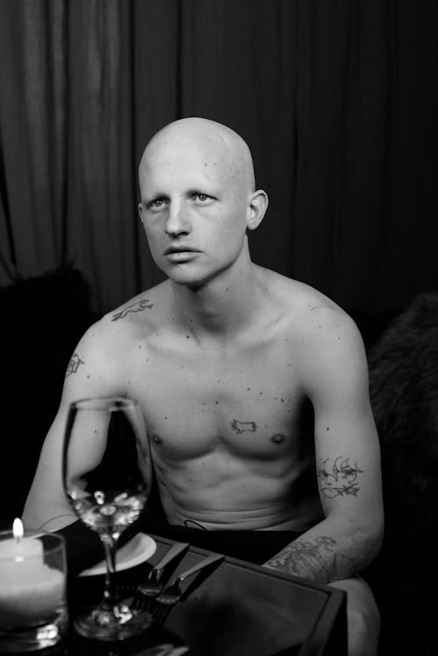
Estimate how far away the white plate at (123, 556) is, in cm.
106.7
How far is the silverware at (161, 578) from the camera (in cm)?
103.0
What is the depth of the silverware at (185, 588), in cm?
101.1
